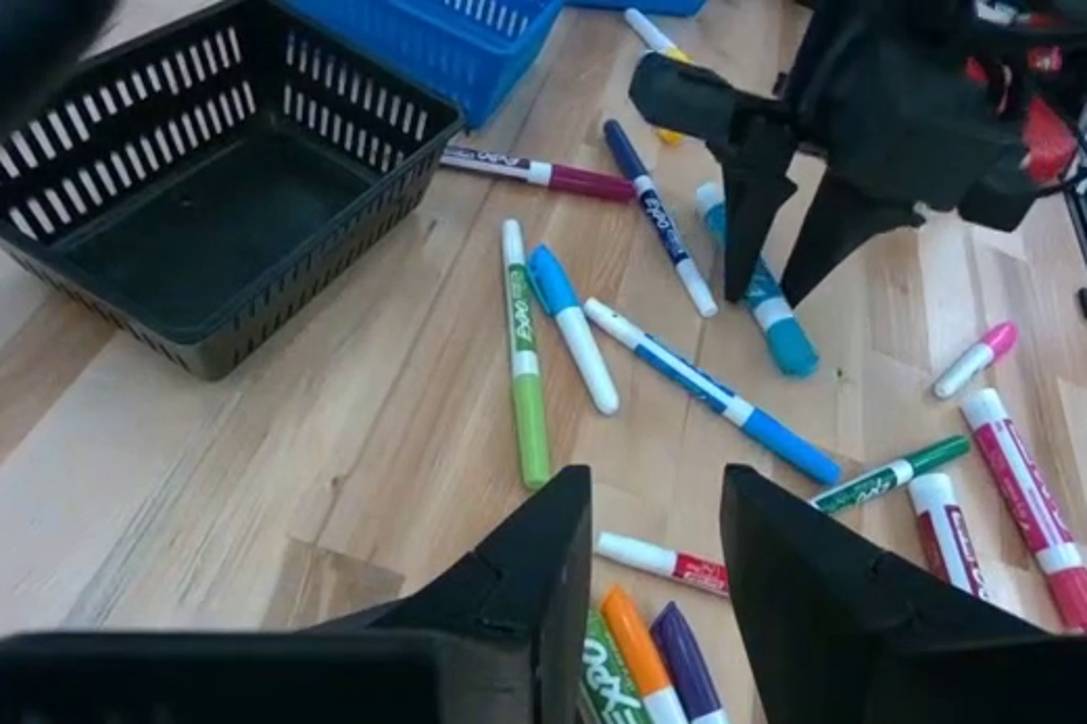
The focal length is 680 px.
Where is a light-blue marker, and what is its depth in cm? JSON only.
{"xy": [764, 428], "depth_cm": 29.9}
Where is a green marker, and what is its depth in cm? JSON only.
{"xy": [875, 483], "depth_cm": 30.1}
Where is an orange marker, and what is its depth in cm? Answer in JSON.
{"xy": [629, 629], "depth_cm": 23.2}
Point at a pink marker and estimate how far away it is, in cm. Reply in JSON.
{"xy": [996, 343], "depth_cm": 37.8}
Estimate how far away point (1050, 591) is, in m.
0.306
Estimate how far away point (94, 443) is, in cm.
22.3
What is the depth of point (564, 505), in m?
0.088
